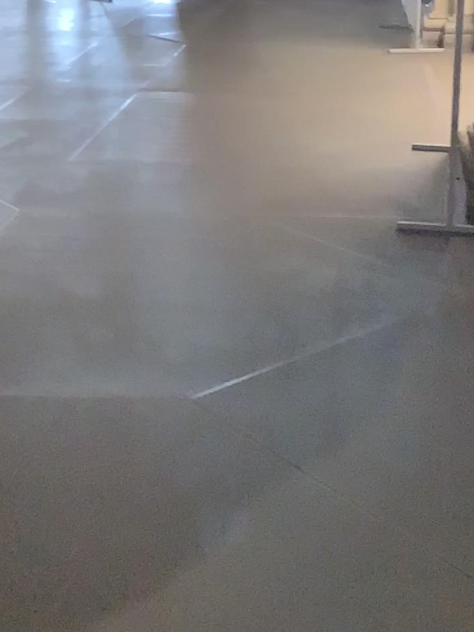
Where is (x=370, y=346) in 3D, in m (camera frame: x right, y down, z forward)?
(0.41, 0.09, 3.31)

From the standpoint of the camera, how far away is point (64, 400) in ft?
10.00

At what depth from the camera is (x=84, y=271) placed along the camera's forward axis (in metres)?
3.93

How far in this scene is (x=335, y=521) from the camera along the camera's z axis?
8.19 ft

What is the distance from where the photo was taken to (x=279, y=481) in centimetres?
266

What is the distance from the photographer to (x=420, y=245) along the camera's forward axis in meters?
4.06

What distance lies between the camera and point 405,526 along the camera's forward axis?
2469mm

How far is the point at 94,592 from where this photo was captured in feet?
7.55

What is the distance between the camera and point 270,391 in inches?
121

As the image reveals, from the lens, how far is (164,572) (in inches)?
92.7
